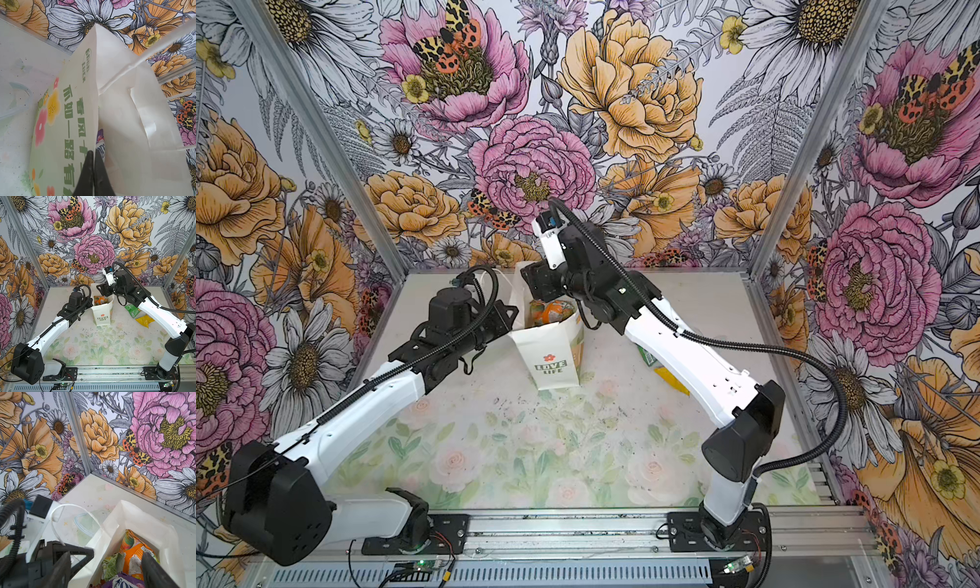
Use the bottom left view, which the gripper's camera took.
Input: how much do we shift the wrist sideways to center the fingers on the purple packet @ (x=121, y=581)
Tell me briefly.
Output: Maybe 38 mm to the right.
Input: The purple packet @ (x=121, y=581): how far in front of the fingers, along the direction the hand points? Answer in a sentence.
Output: It's 78 mm.
Input: Is the orange packet @ (x=132, y=549) within a radius of 500 mm around the gripper fingertips?
Output: Yes.
Input: From the wrist camera's point of view, how high or low is the purple packet @ (x=121, y=581) relative to the gripper's aim? Answer in a sentence.
Output: Go 184 mm down.
Input: Determine the lateral and vertical displacement of the end effector required to align it with the pale green packet @ (x=109, y=565) in the gripper frame. Answer in a sentence.
Output: The offset is 14 mm to the right and 212 mm down.
Input: Robot, how far forward along the tool axis is the pale green packet @ (x=109, y=565) from your fingertips? Tell me briefly.
Output: Approx. 130 mm.
